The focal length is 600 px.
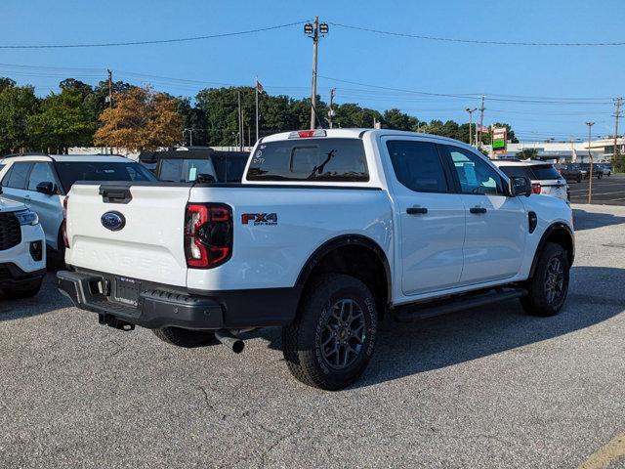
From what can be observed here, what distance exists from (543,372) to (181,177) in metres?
8.81

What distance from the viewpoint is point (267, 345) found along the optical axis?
5344 mm

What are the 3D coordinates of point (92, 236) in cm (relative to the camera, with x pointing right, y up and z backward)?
(-162, -2, -438)

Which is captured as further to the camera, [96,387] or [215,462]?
[96,387]

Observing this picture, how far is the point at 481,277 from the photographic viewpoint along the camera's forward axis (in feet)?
18.6

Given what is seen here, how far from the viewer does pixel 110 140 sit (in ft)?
176

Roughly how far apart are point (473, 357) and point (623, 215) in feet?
58.0

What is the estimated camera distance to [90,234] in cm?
439

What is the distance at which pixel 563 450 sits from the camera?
339 centimetres

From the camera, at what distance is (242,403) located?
4.05m

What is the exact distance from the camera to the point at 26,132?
5309 cm

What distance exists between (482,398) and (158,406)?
2.22 m

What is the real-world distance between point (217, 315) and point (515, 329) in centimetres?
354

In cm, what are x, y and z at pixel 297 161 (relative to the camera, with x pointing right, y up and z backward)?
(-14, 66, -544)

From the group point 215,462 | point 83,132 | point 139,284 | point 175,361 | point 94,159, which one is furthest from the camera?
point 83,132

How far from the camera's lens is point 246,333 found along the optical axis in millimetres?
4496

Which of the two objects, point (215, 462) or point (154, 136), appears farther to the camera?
point (154, 136)

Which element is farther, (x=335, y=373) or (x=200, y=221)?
(x=335, y=373)

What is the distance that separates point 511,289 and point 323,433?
340 cm

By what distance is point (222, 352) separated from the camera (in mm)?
5156

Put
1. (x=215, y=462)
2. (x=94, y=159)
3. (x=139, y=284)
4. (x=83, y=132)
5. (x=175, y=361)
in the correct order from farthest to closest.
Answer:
(x=83, y=132), (x=94, y=159), (x=175, y=361), (x=139, y=284), (x=215, y=462)

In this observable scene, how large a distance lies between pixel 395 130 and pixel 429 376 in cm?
212

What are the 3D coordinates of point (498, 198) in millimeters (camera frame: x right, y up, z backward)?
(1815, 348, -5812)
